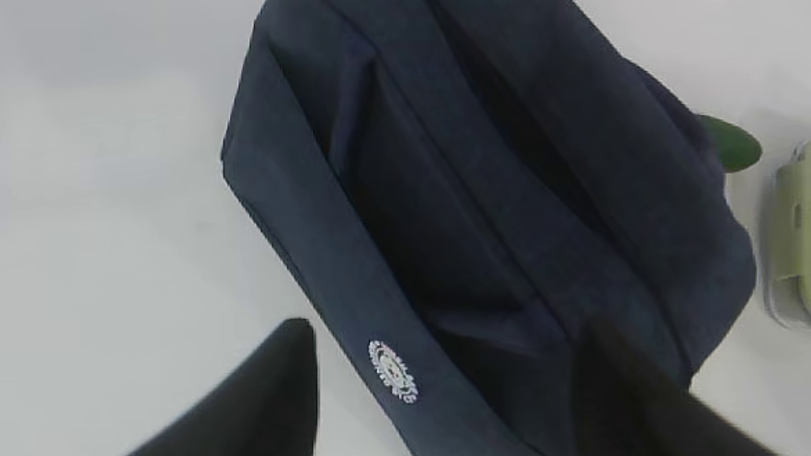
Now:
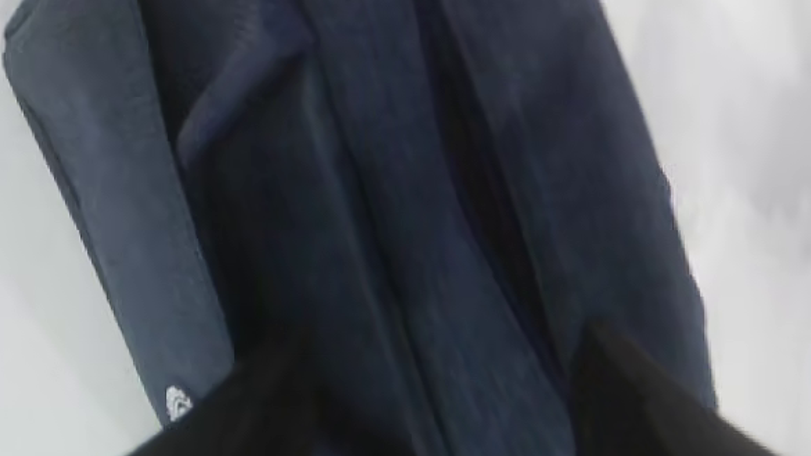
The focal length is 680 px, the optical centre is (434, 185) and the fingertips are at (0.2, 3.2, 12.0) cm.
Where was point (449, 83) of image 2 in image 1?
[480, 70]
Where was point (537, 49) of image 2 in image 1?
[531, 32]
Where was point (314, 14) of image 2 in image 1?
[372, 37]
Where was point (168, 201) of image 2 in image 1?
[334, 201]
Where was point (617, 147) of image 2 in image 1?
[602, 74]
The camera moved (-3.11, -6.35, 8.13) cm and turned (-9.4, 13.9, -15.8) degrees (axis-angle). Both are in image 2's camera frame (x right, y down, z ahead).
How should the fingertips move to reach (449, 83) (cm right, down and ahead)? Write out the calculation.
In image 1: (480, 70)
Lens distortion: small
With the camera's turn undone = (480, 70) rotated by (9.4, -13.9, 15.8) degrees = (361, -55)
Shift in y = -55 - 83 = -138 px
Pixels from centre = -55 - 185 = -240 px
Depth = (focal length × move down - pixels from centre × move ahead) / shift = (680 × (-6.35) - (-240) × 8.13) / (-138) = (-4318 - (-1951.2)) / (-138) = -2366.8 / (-138) = 17.2 cm
Right of the camera = (x - centre x) × depth / focal length = (449 - 434) × 17.2 / 680 = 0.4 cm
Down from the camera = (y - centre y) × depth / focal length = (83 - 185) × 17.2 / 680 = -2.6 cm
Offset = (right, down, depth) - fingertips = (0.4, -2.6, 17.2) - (0.2, 3.2, 12.0) = (0.2, -5.8, 5.2) cm
Is that point where the fingertips would close? no
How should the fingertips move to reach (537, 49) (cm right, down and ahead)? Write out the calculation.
In image 1: (531, 32)
Lens distortion: small
With the camera's turn undone = (531, 32) rotated by (9.4, -13.9, 15.8) degrees = (423, -76)
Shift in y = -76 - 49 = -125 px
Pixels from centre = -76 - 185 = -261 px
Depth = (focal length × move down - pixels from centre × move ahead) / shift = (680 × (-6.35) - (-261) × 8.13) / (-125) = (-4318 - (-2121.93)) / (-125) = -2196.07 / (-125) = 17.6 cm
Right of the camera = (x - centre x) × depth / focal length = (537 - 434) × 17.6 / 680 = 2.7 cm
Down from the camera = (y - centre y) × depth / focal length = (49 - 185) × 17.6 / 680 = -3.5 cm
Offset = (right, down, depth) - fingertips = (2.7, -3.5, 17.6) - (0.2, 3.2, 12.0) = (2.5, -6.7, 5.6) cm
Is that point where the fingertips would close? no
